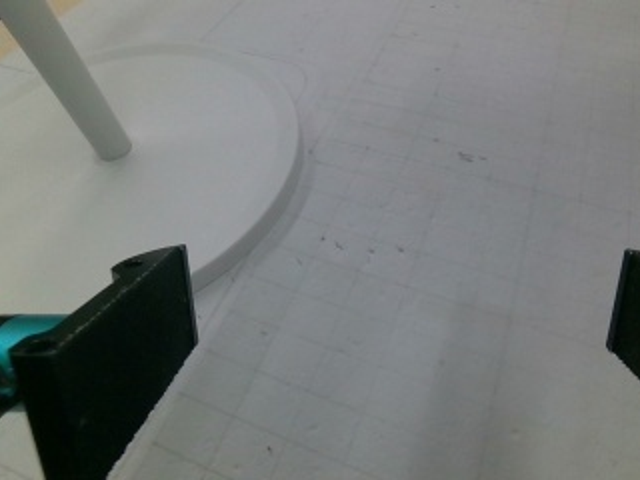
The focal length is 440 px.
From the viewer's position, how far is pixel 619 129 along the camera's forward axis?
0.24m

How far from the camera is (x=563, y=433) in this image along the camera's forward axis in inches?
6.21

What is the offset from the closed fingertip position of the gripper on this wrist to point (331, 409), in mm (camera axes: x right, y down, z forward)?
(-15, 60, 61)

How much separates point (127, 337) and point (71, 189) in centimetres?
19.8

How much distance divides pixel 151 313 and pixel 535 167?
0.22 meters

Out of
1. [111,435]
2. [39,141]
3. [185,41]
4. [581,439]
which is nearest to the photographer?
[111,435]

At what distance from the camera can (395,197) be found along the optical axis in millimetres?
231

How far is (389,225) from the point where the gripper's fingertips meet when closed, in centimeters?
11.1

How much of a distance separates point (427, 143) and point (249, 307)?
0.456 ft

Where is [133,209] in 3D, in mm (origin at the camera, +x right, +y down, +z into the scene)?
(-95, -16, 230)

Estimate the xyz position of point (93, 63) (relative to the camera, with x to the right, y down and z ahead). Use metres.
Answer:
(-0.154, -0.121, 0.309)

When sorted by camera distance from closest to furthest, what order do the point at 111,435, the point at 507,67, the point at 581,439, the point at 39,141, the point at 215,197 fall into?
the point at 111,435 < the point at 581,439 < the point at 215,197 < the point at 39,141 < the point at 507,67

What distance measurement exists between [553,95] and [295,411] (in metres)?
0.25

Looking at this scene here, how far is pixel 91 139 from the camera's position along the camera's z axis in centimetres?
24.0

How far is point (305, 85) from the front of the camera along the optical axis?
29.4 cm

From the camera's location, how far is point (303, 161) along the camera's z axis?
25.1 cm

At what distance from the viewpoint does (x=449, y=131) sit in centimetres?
25.6

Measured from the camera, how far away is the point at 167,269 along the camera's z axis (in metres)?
0.09

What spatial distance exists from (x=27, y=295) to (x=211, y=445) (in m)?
0.11

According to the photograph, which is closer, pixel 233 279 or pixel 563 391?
pixel 563 391

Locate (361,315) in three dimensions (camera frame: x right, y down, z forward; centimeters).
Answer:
(1.9, 3.4, 19.4)

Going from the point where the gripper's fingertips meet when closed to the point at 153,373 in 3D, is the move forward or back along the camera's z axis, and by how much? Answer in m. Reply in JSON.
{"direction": "back", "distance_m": 0.029}

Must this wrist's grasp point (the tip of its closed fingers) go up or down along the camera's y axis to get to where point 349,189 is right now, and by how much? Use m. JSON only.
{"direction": "up", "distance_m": 0.035}

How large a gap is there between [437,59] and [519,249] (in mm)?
162

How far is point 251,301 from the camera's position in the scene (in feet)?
0.67

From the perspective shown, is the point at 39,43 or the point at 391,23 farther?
the point at 391,23

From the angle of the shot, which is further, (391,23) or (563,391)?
(391,23)
